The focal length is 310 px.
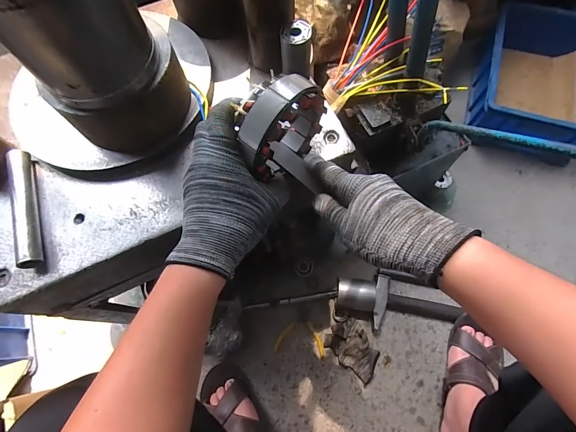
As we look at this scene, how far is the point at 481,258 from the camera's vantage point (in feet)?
0.781

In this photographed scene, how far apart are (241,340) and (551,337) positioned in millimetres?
605

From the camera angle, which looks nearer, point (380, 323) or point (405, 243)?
point (405, 243)

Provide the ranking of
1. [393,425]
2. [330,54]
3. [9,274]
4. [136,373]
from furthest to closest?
[393,425]
[330,54]
[9,274]
[136,373]

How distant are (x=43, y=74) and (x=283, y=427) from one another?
2.374ft

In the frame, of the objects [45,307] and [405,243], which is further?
[45,307]

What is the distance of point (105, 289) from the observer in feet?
1.416

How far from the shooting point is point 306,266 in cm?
76.9

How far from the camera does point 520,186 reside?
0.857 m

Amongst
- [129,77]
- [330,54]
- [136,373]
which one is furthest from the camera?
[330,54]

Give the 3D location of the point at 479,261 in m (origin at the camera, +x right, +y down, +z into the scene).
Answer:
(0.144, 0.035, 0.237)

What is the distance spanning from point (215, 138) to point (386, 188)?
16.4 cm

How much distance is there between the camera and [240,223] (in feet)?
0.943

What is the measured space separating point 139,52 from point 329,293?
2.005ft

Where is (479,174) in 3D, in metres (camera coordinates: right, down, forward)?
(0.519, -0.113, 0.856)

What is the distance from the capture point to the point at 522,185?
0.859 meters

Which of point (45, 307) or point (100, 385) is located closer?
point (100, 385)

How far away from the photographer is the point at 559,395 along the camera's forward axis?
0.732 ft

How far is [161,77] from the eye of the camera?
0.338 metres

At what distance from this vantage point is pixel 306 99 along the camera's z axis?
0.299 meters

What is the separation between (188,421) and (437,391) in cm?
62.4

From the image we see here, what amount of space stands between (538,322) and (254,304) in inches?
23.72

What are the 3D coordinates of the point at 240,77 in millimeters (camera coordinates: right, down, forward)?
(-66, -196, 445)
